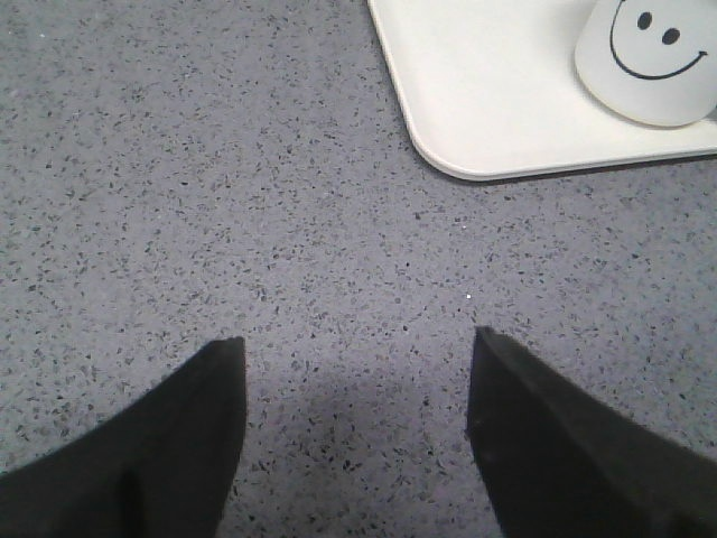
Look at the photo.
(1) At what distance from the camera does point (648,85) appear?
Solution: The camera is 29.3 centimetres from point (648,85).
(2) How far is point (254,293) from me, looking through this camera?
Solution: About 24.4 centimetres.
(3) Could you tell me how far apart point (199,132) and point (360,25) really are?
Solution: roughly 12.3 centimetres
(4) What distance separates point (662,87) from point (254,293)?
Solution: Straight line: 23.4 centimetres.
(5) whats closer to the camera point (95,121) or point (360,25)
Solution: It's point (95,121).
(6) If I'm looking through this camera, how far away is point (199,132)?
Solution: The camera is 28.3 centimetres from point (199,132).
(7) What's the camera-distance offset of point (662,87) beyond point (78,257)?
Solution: 4.8 centimetres, approximately.
